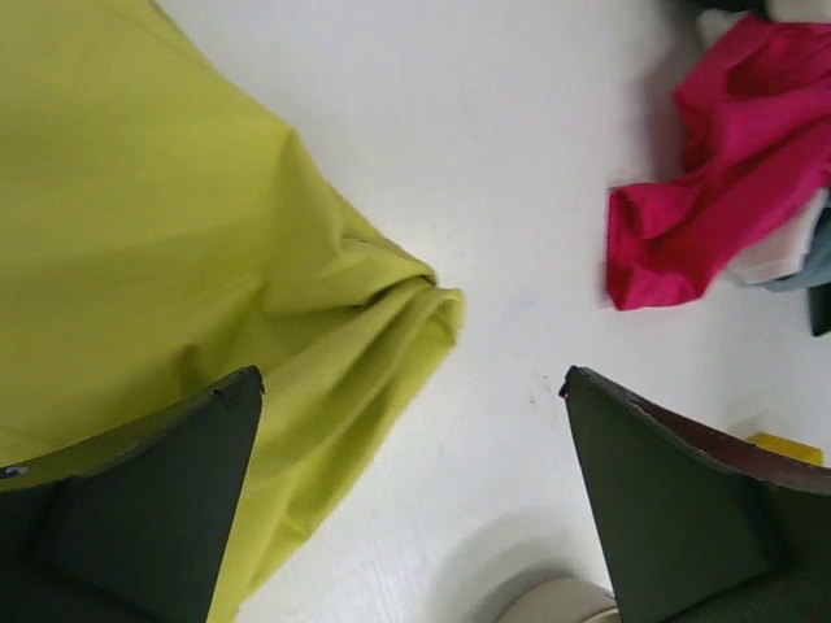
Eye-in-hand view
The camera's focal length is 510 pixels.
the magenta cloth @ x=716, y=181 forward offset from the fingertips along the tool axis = 8.6 in
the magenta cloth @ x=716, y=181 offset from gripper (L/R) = right 8.3 in
